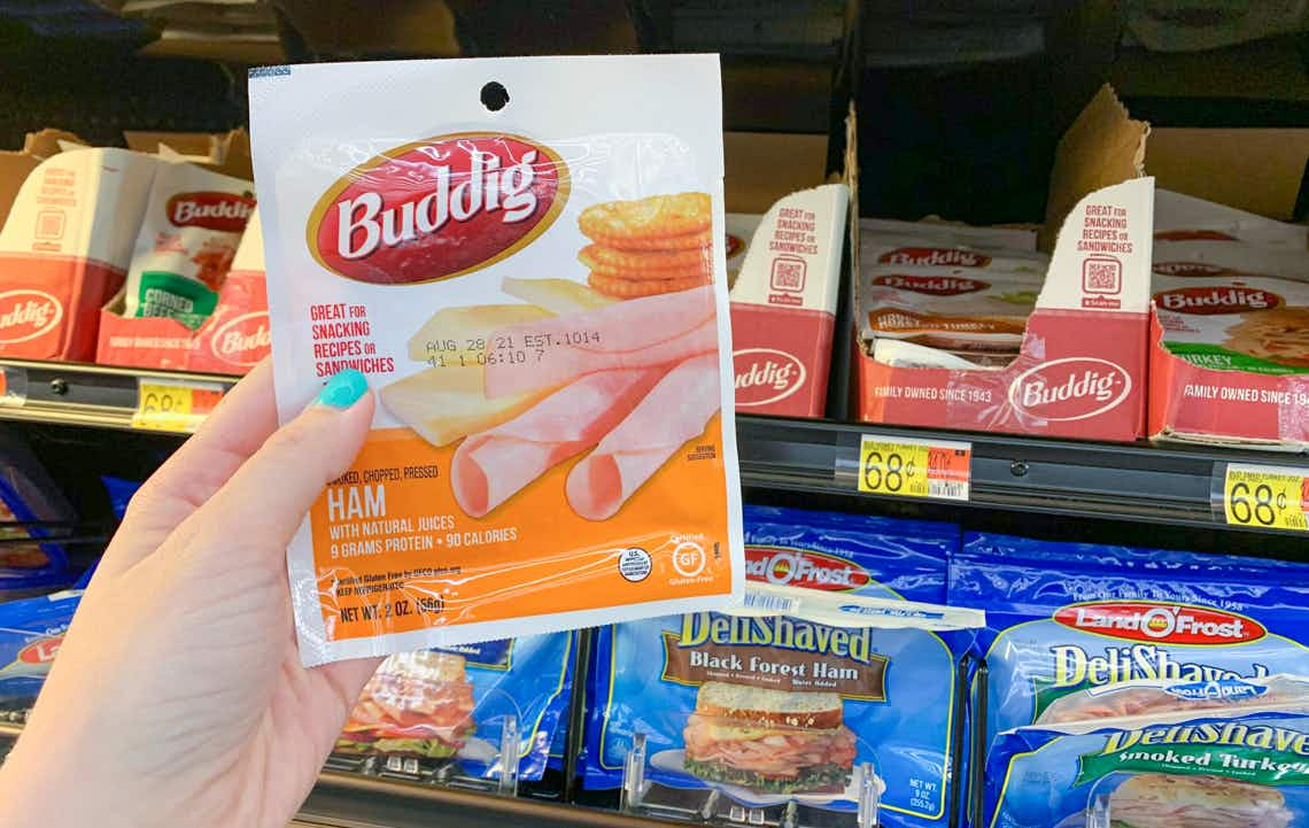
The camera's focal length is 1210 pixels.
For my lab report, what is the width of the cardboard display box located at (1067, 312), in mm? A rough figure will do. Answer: 165
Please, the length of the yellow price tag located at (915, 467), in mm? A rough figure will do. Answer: 61
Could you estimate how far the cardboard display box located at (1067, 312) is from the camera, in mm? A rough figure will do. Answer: 646
